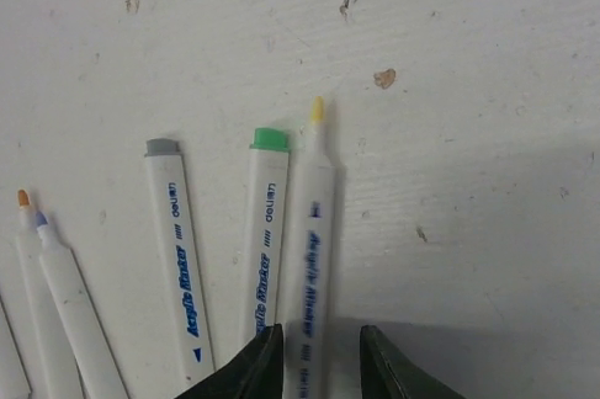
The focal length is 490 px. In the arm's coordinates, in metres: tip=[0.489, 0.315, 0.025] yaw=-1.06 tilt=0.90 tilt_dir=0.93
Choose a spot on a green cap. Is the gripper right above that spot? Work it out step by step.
Green cap: pixel (270, 139)
Where the gripper would land: (334, 314)
Offset right in the image ≈ -0.018 m
Offset up in the image ≈ 0.056 m
Image right, in the arm's axes = (cos(yaw), sin(yaw)) = (cos(-1.06), sin(-1.06)) = (0.489, -0.872)
Image up, in the arm's axes = (-sin(yaw), cos(yaw)) = (0.872, 0.489)
Move = offset right * image right + offset up * image up = -0.018 * (0.489, -0.872) + 0.056 * (0.872, 0.489) = (0.040, 0.043) m
Goal = tip + move = (0.489, 0.315) + (0.040, 0.043) = (0.529, 0.358) m
Length of the move = sqrt(0.040^2 + 0.043^2) = 0.059 m
Lined up (within 0.02 m)? 0.059 >= 0.02, so no
